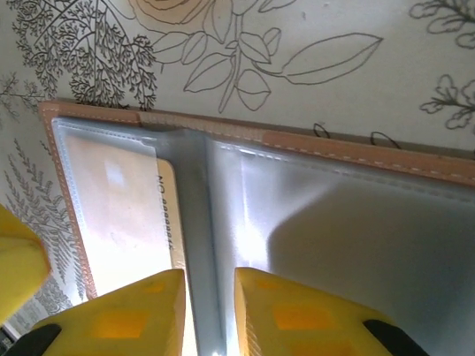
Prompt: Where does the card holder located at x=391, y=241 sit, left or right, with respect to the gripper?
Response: Right.

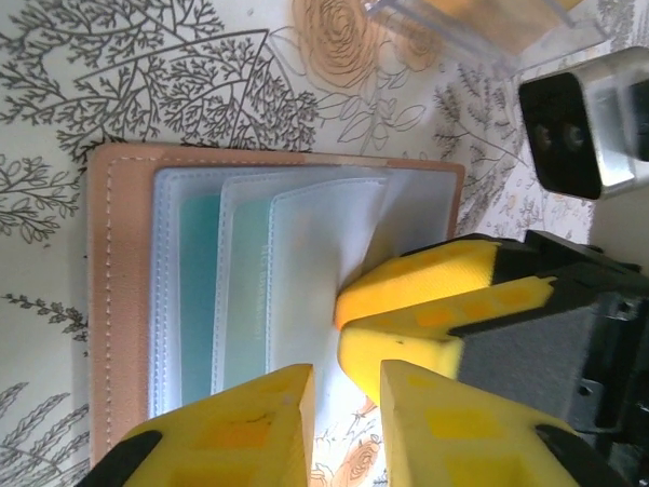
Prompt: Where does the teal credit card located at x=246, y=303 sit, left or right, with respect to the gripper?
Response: Left.

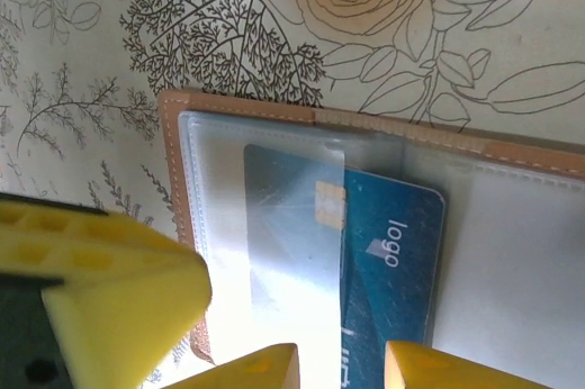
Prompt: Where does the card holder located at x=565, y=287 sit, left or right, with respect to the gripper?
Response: Right.

